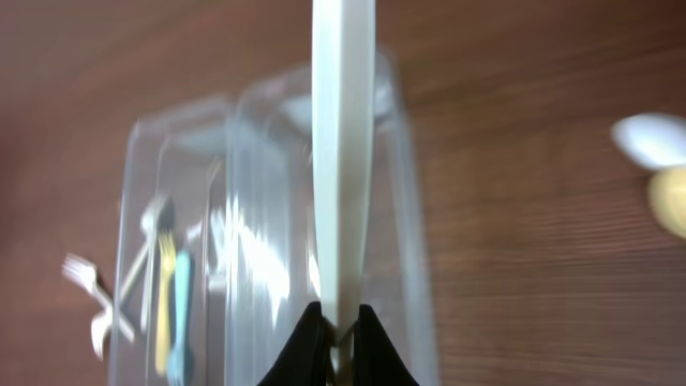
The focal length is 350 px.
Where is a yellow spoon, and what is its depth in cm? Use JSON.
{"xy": [668, 182], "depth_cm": 23.8}
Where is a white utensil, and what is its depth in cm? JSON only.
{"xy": [649, 134], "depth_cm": 24.8}
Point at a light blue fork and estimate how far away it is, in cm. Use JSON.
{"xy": [179, 362], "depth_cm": 37.6}
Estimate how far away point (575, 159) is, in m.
0.267
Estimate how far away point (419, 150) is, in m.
0.318
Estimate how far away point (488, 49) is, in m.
0.310
